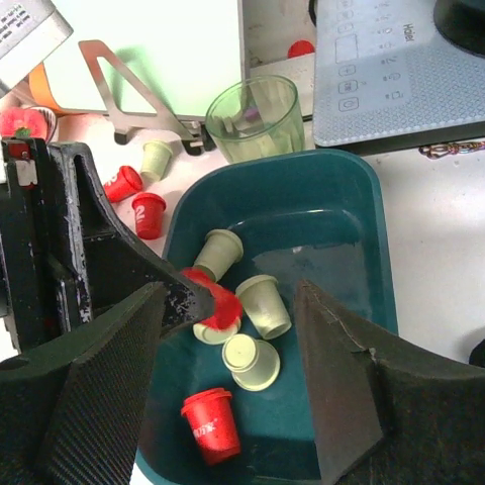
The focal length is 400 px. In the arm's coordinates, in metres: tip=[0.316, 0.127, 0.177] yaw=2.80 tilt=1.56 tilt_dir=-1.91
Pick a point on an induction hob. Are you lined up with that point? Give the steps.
Induction hob: at (407, 62)
Going straight down, the gripper lands at: (312, 413)
Offset right in the image ≈ 0.139 m
Offset up in the image ≈ 0.279 m
Image right, in the arm's axes = (cos(yaw), sin(yaw)) = (cos(2.80), sin(2.80)) = (-0.942, 0.335)
Image up, in the arm's axes = (-sin(yaw), cos(yaw)) = (-0.335, -0.942)
Move = offset right × image right + offset up × image up = 0.139 × (-0.942, 0.335) + 0.279 × (-0.335, -0.942) = (-0.224, -0.216) m
Target = tip + move = (0.316, 0.127) + (-0.224, -0.216) = (0.092, -0.089) m
Length of the move = √((-0.224)² + (-0.216)²) = 0.311 m
Lined up (within 0.02 m)? 0.311 ≥ 0.02, so no
